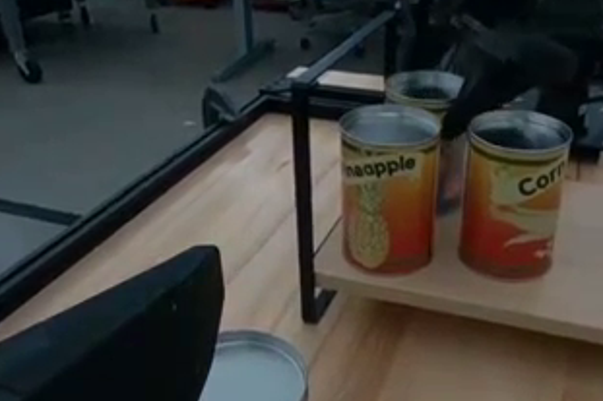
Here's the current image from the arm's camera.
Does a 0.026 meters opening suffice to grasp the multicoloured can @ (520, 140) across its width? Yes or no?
no

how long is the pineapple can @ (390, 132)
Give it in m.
0.116

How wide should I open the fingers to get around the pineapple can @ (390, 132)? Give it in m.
0.060

